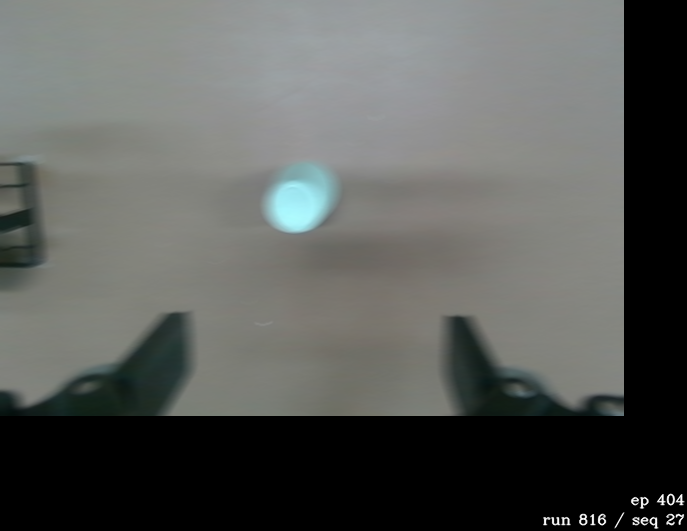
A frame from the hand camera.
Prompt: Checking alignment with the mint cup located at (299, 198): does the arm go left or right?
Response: left

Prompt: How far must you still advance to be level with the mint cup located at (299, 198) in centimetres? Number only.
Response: 29.0

